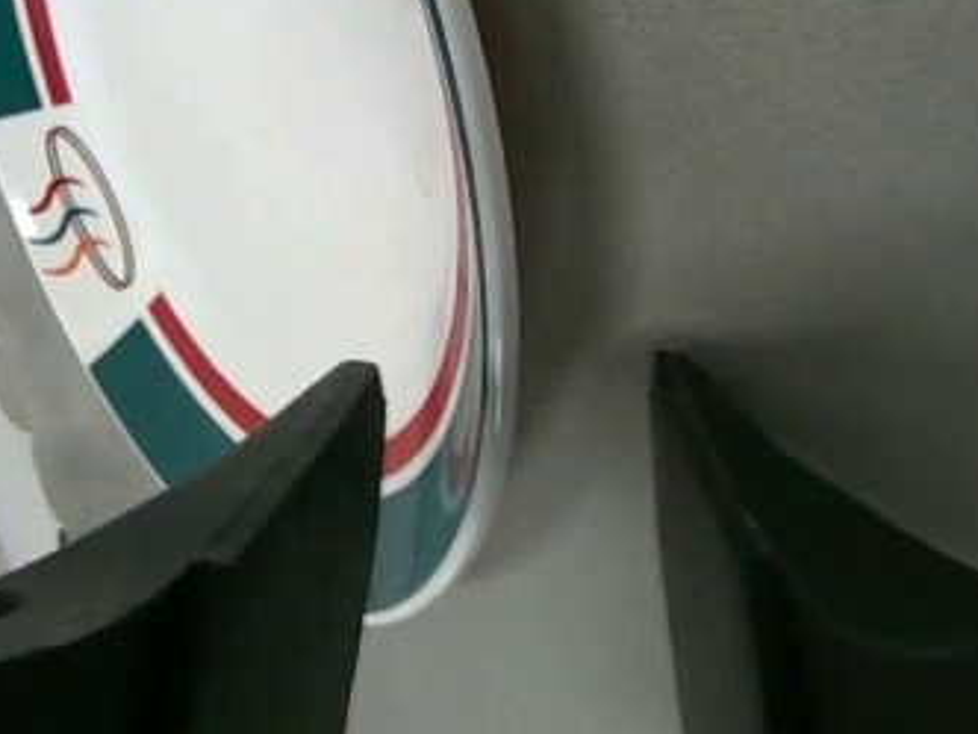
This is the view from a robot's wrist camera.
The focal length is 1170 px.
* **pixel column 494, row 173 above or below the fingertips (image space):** above
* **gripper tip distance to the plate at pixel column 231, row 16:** 92 mm
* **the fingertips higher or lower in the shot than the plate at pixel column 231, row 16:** lower
